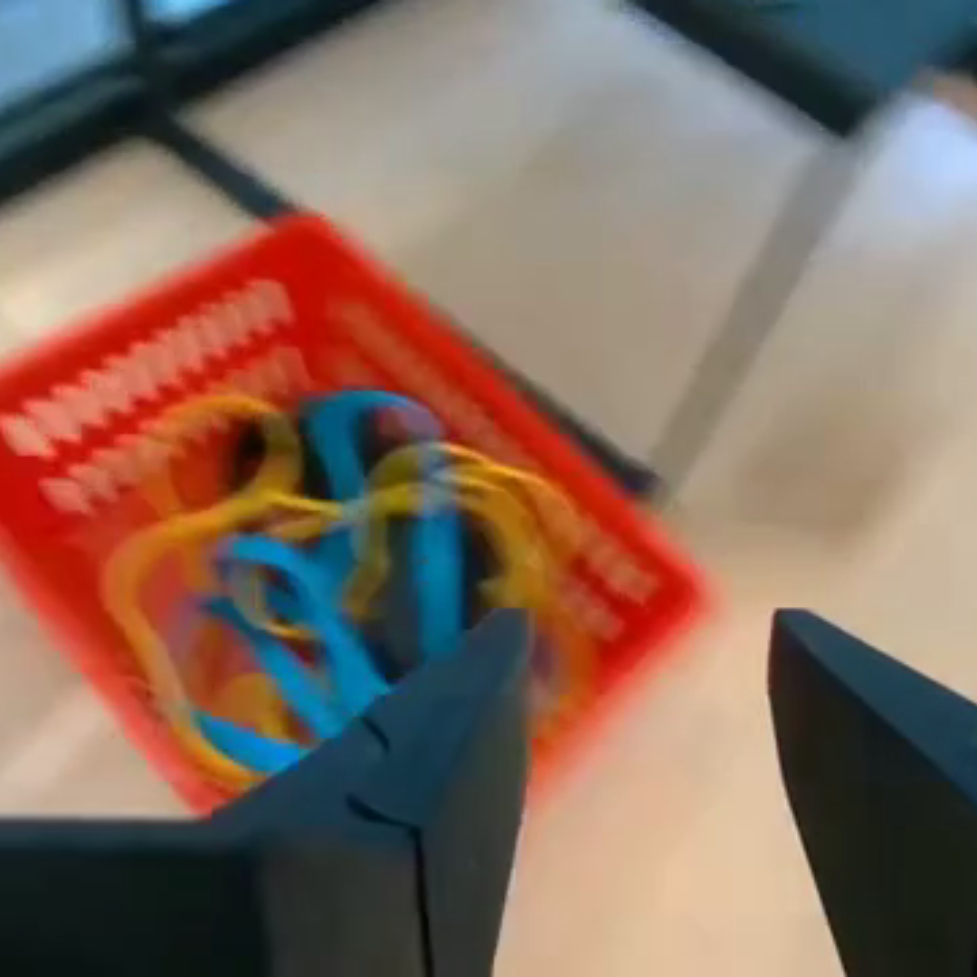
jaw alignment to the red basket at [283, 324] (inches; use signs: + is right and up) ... -4, 1
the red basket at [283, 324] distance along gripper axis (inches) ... 6
